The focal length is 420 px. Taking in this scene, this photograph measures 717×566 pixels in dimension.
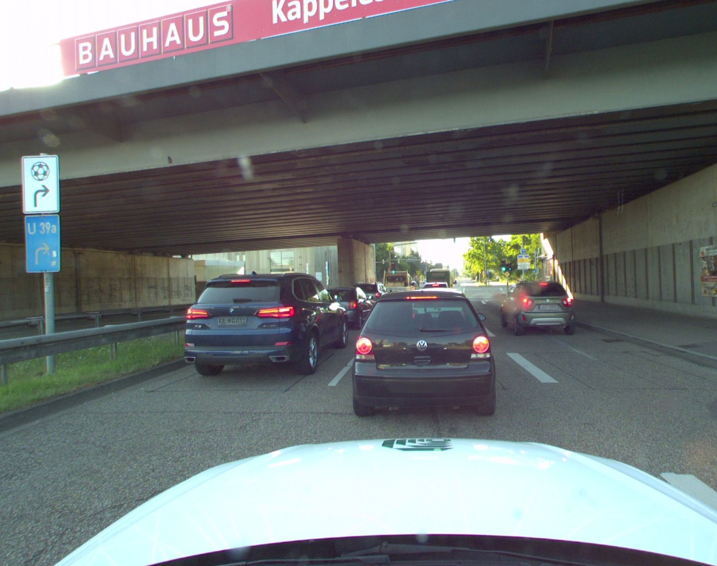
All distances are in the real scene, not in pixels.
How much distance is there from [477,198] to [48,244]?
29.4m

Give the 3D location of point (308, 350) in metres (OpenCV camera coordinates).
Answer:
(-0.80, 1.13, 7.32)

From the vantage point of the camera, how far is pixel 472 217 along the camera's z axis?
23.5 meters

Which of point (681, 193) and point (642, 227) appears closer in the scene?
point (681, 193)

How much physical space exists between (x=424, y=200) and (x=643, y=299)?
9884 millimetres

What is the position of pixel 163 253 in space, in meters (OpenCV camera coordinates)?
(-18.21, -2.78, 42.72)

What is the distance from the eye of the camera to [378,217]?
22.7 metres

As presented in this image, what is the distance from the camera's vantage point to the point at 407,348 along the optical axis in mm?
4466

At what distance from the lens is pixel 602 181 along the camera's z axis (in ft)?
48.7

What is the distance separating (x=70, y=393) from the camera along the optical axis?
242 inches

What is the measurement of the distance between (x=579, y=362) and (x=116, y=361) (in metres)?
8.34

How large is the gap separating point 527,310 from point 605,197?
1119 centimetres

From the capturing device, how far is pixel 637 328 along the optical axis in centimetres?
1061

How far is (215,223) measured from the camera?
2373 cm

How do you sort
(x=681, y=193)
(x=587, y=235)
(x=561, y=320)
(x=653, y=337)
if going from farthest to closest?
(x=587, y=235)
(x=681, y=193)
(x=561, y=320)
(x=653, y=337)

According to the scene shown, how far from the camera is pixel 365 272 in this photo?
34.9 metres

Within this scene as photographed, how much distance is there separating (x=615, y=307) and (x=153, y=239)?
29474 mm

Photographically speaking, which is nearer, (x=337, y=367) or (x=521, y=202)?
(x=337, y=367)

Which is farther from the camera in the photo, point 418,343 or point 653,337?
point 653,337

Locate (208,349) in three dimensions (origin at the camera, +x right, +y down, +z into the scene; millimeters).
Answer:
(-2207, 993, 6684)

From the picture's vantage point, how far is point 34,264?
30.2 metres

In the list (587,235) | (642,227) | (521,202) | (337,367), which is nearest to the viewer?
(337,367)

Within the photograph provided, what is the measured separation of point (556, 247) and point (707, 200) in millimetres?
18871
